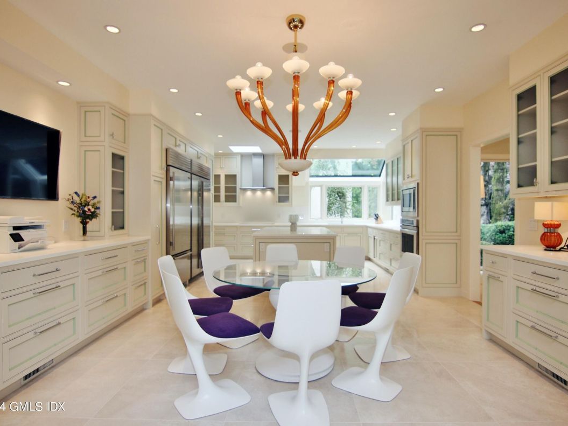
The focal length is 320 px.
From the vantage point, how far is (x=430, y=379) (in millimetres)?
2221

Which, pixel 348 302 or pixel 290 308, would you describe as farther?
pixel 348 302

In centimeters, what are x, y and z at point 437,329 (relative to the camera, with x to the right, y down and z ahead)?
(155, 117, 316)

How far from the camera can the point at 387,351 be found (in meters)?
2.58

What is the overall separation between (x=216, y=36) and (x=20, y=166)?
1.97 metres

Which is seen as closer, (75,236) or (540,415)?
(540,415)

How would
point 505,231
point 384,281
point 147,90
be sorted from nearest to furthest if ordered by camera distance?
point 147,90 < point 384,281 < point 505,231

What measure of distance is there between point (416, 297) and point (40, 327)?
4.12 m

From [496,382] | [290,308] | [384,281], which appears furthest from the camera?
[384,281]

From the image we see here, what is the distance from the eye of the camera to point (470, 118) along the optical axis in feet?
13.6

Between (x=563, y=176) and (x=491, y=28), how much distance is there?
1.28m

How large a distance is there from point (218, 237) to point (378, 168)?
4.28 metres

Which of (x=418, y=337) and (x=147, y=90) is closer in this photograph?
(x=418, y=337)

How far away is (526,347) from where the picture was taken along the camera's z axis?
92.6 inches

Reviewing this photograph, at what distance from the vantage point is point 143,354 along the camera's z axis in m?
2.67

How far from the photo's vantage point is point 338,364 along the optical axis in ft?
8.06

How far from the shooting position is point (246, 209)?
8044 mm

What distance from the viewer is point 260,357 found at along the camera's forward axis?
2.52m

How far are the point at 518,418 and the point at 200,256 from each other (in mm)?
4823

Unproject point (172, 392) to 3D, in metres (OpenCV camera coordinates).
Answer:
(-0.73, 1.18, 2.11)

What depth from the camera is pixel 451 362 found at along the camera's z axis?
2463 mm

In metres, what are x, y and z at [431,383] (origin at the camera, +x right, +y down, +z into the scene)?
(1.02, 1.17, 2.17)

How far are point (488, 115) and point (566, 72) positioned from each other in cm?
147
